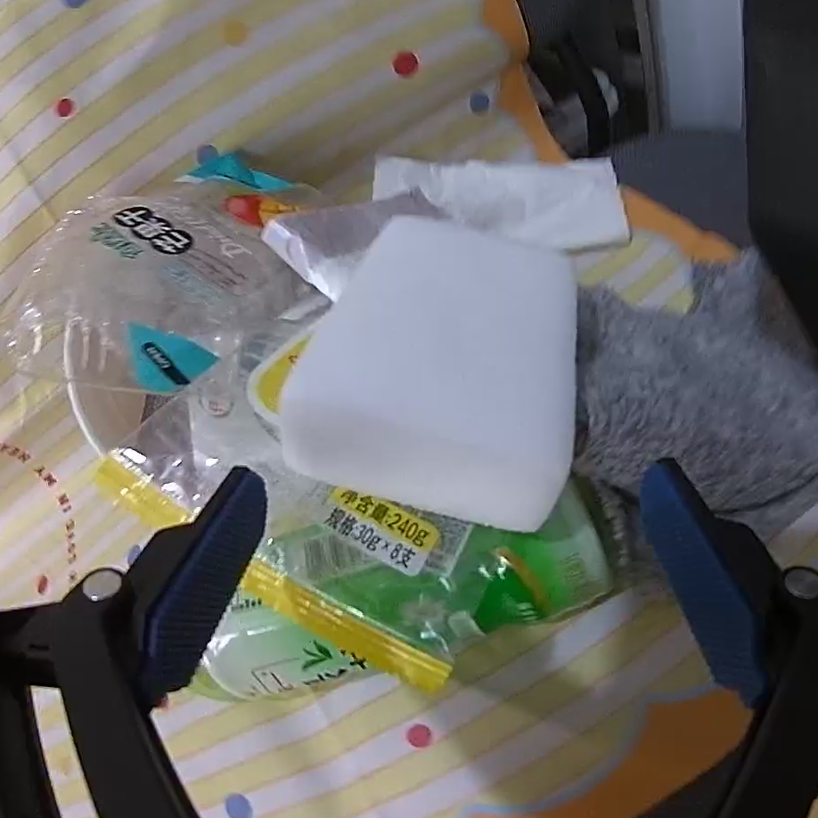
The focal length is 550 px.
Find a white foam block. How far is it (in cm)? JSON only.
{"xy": [431, 391], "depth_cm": 13.0}
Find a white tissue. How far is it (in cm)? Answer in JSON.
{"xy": [554, 206], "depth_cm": 33.8}
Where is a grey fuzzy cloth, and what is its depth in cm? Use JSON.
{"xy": [723, 391], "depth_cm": 16.6}
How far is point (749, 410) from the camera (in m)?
0.17
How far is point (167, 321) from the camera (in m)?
0.17
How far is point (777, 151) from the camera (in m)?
0.15
